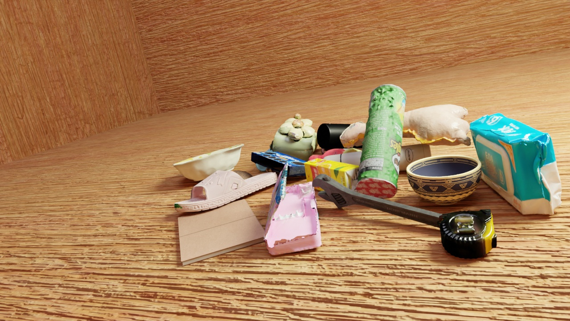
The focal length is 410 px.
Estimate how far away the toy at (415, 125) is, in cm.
83.1
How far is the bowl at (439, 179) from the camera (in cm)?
66.6
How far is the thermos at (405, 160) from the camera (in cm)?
86.6
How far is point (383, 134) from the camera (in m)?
0.727
